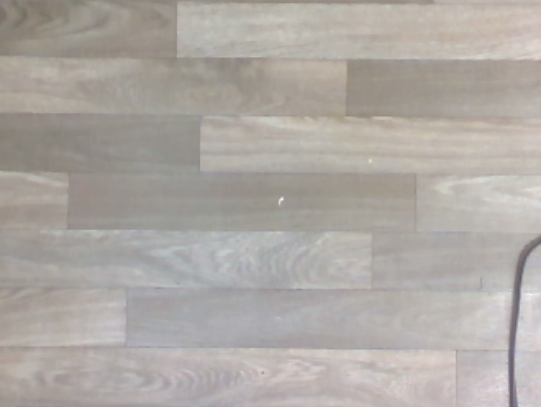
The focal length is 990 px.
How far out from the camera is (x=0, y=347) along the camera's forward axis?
1.15m

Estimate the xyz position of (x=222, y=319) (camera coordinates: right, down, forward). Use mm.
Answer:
(-55, 131, 1137)

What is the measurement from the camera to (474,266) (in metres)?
1.12

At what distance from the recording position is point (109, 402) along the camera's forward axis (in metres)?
1.14

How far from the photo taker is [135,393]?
1140 millimetres

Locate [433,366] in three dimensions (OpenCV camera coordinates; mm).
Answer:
(184, 184, 1123)

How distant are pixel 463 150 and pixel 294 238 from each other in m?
0.22

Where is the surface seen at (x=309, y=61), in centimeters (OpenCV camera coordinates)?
(4.4, -16.4, 114.2)

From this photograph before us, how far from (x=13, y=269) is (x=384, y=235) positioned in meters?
0.42

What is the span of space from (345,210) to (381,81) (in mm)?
156

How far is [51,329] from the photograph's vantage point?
114.7cm

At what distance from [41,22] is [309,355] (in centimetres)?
49.1

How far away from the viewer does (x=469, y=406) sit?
1.12m

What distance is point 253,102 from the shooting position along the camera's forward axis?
3.754 feet

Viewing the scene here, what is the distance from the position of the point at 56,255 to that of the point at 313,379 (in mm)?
325

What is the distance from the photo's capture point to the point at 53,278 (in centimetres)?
114.9

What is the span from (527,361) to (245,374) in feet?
1.04

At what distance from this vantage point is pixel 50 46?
3.801ft
